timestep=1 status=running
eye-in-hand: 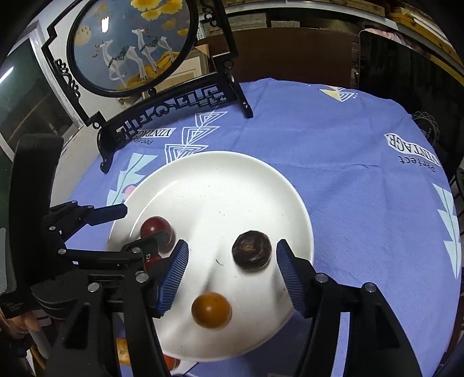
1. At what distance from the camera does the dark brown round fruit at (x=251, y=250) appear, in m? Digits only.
0.164
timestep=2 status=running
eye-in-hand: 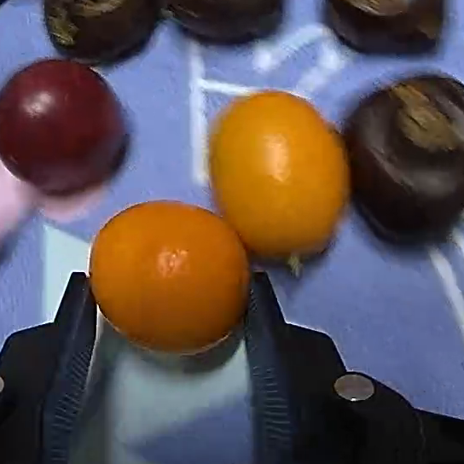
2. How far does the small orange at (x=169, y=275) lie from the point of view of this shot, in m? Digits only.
0.102
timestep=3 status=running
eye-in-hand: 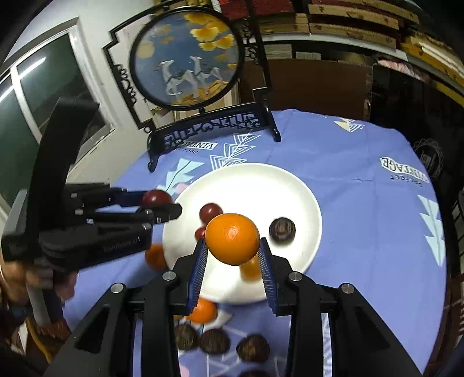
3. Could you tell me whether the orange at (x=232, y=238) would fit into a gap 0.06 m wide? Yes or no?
Yes
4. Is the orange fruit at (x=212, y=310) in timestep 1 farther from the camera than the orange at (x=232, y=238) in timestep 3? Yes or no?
Yes
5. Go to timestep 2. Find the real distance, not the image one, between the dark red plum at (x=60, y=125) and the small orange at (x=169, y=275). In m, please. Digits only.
0.057
